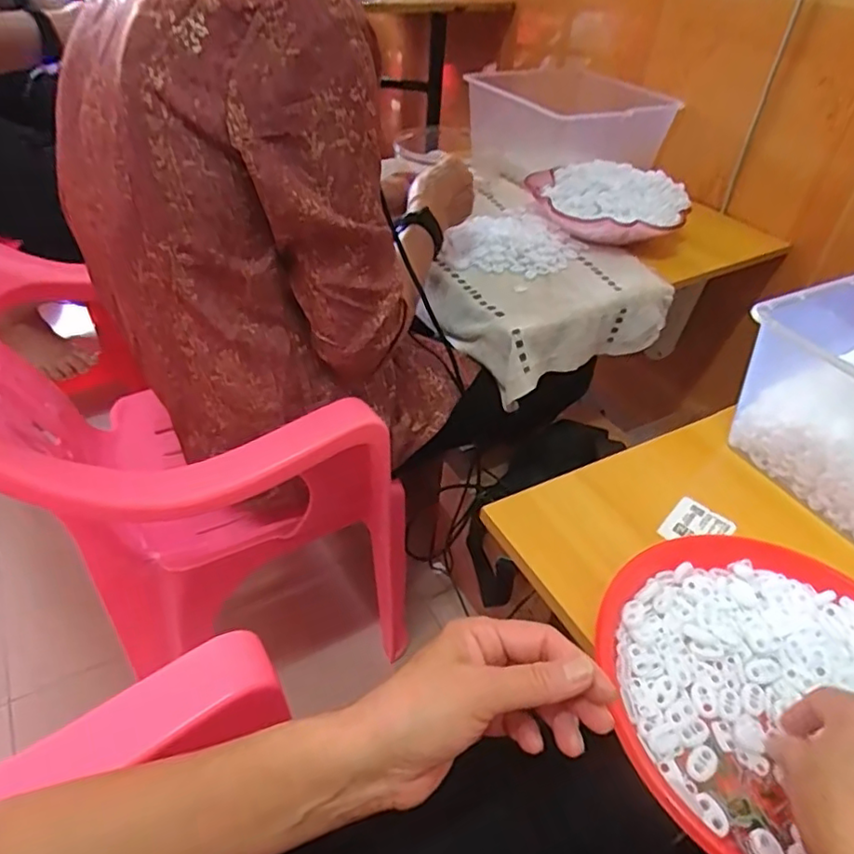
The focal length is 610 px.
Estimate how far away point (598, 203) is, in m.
0.904
